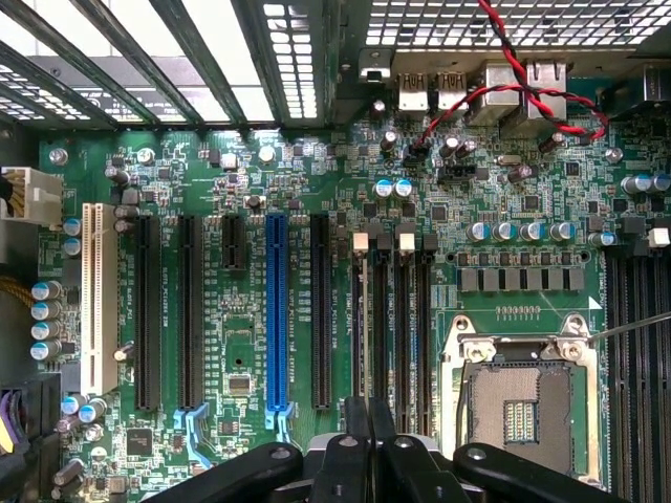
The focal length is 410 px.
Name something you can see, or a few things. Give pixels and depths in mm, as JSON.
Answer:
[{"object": "ram", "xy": [364, 327], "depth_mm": 190}]

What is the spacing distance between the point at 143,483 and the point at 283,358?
9.0cm

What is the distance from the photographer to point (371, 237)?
0.628ft

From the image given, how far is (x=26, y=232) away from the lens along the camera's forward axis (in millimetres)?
191

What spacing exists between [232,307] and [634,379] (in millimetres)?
198

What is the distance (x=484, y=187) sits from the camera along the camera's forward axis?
20.0cm

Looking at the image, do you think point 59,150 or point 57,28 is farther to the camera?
point 59,150

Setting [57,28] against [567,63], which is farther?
[567,63]

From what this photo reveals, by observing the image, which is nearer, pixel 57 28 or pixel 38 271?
pixel 57 28

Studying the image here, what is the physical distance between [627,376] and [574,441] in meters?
0.041

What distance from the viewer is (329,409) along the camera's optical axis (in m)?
0.197

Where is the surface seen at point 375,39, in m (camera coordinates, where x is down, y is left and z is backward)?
(-0.084, -0.016, -0.159)

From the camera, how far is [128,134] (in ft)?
0.649

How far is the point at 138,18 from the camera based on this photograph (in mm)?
115

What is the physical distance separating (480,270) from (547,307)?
39 mm

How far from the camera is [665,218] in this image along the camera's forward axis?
200mm

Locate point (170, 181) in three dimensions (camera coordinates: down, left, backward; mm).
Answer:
(-36, 79, -198)

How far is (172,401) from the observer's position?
195 millimetres
